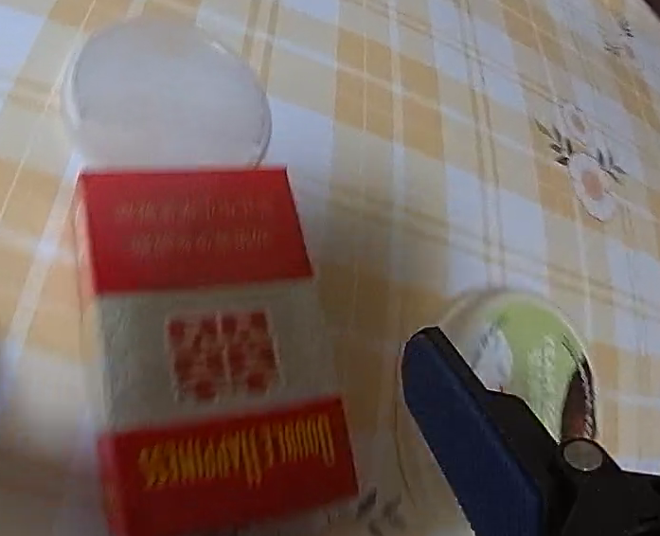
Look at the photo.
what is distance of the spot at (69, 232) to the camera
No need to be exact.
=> 6 inches
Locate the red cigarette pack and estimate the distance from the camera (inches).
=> (211, 357), 5 inches
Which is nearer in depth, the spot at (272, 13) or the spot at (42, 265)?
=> the spot at (42, 265)
